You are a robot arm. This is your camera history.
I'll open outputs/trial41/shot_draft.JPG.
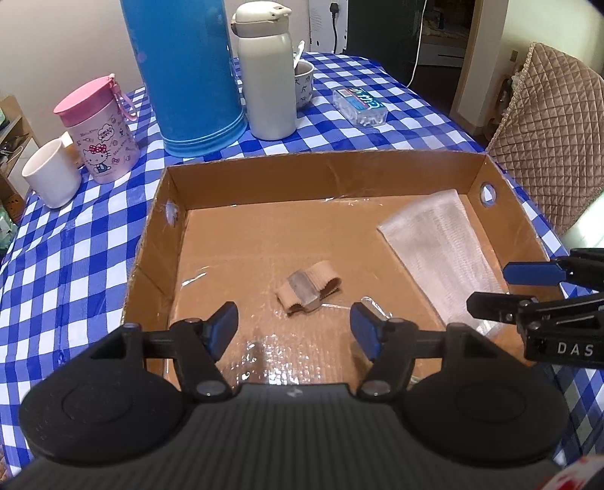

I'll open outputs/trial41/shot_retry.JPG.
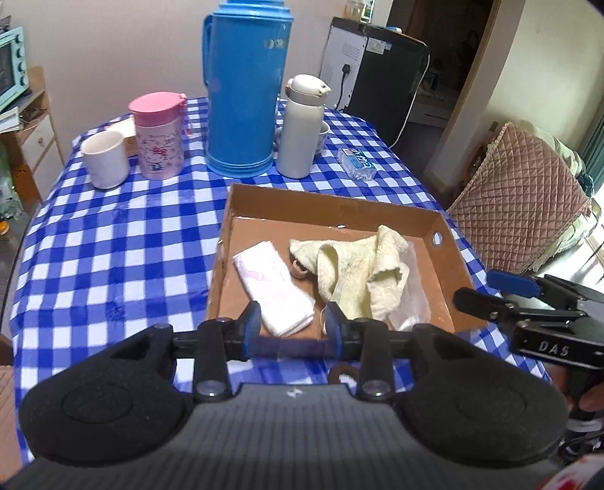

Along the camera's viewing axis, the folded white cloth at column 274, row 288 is three hundred thirty-one millimetres out.
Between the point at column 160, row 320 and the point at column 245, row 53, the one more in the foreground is the point at column 160, row 320.
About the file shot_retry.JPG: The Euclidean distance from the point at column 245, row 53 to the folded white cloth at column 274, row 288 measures three hundred thirty-one millimetres.
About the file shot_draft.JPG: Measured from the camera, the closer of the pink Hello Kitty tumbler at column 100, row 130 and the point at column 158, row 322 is the point at column 158, row 322.
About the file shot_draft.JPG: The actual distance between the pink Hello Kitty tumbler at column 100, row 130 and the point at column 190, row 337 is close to three hundred forty-five millimetres.
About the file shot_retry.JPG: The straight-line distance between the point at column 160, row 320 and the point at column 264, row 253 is one hundred fifty-four millimetres.
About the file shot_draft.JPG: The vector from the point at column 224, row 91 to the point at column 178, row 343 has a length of three hundred thirty-two millimetres.
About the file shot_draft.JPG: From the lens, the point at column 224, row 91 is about three hundred twenty-one millimetres away.
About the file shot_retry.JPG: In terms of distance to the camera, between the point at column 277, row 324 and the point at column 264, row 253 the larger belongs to the point at column 264, row 253.
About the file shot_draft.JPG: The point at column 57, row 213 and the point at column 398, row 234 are four hundred sixty-seven millimetres apart.
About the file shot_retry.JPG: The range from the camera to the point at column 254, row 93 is three hundred ninety-five millimetres.
